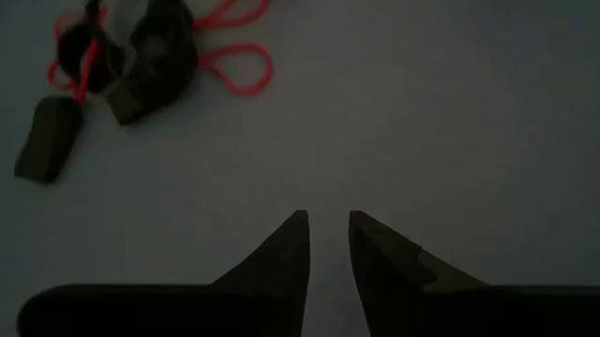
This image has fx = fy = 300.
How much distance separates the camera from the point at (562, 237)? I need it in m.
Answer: 0.124 metres
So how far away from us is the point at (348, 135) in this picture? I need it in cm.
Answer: 16.0 centimetres
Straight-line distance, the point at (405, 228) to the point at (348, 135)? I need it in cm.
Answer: 5.5 centimetres
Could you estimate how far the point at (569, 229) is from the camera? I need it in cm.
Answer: 12.4 centimetres
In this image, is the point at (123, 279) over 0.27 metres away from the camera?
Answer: no
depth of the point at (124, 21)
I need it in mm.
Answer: 234 millimetres
